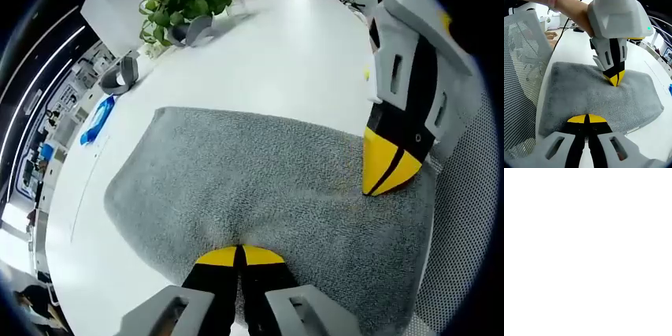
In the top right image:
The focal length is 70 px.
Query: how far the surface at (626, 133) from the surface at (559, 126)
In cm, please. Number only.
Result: 13.2
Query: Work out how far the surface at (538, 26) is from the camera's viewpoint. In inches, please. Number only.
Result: 5.7
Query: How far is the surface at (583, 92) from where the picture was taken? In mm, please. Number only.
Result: 147
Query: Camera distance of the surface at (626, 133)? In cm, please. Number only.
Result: 11.3
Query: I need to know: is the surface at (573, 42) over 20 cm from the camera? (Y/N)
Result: Y
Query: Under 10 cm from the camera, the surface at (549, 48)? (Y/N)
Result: N
